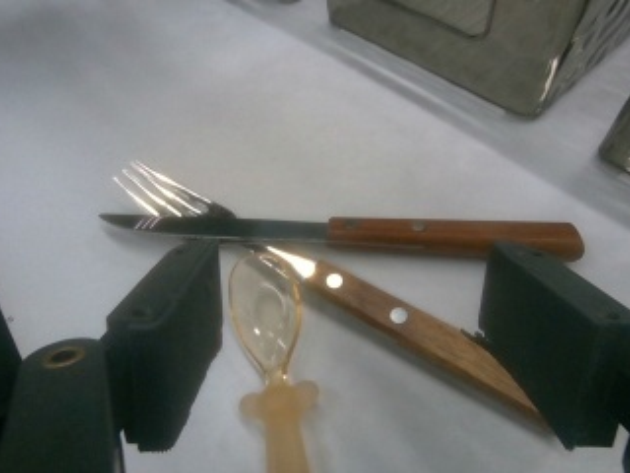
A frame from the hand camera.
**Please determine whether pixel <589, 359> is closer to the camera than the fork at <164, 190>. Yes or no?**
Yes

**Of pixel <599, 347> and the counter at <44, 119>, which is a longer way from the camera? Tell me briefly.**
Of pixel <599, 347> and the counter at <44, 119>, the camera is farther from the counter at <44, 119>.

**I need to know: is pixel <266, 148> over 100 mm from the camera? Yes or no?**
Yes

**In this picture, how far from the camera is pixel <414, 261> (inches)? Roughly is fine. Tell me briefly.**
From where the picture was taken, pixel <414, 261> is about 7 in away.

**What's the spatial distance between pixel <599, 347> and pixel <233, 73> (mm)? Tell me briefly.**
A straight line from pixel <599, 347> to pixel <233, 73> would be 247 mm long.

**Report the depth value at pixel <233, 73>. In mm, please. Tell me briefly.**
The range from the camera to pixel <233, 73> is 262 mm.

